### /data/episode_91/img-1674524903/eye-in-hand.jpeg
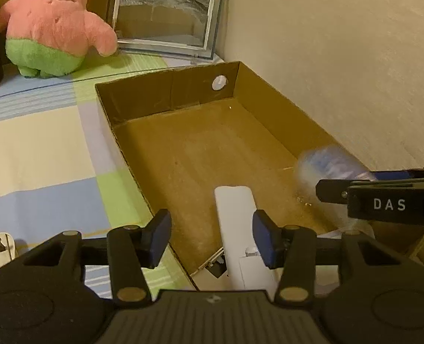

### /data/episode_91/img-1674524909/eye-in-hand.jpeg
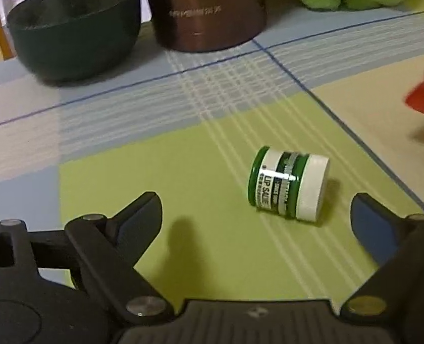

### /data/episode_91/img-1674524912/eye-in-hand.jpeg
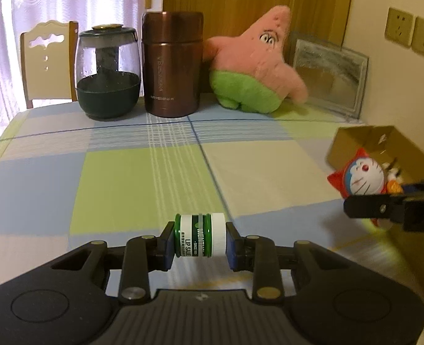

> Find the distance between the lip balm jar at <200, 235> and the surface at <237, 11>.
47.0 cm
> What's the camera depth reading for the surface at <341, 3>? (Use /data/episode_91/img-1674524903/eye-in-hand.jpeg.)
27.2 cm
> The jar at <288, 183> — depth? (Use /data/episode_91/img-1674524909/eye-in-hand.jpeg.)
16.1 cm
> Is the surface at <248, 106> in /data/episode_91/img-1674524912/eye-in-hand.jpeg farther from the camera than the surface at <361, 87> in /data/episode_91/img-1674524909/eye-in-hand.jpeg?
Yes
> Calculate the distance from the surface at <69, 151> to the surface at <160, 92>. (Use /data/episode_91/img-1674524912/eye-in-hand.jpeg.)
18.4 cm
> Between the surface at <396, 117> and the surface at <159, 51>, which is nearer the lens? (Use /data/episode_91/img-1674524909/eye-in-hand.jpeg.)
The surface at <396, 117>
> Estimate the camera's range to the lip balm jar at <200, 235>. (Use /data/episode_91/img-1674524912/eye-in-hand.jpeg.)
13.3 cm
